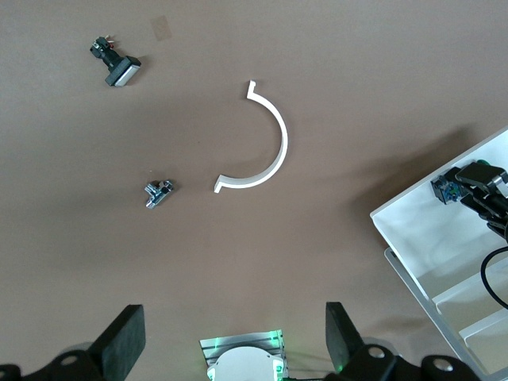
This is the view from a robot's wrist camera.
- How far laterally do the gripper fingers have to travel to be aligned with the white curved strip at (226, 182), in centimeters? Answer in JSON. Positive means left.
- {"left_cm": 4.2}
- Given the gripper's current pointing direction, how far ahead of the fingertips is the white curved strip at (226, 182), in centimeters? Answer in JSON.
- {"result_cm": 37.3}
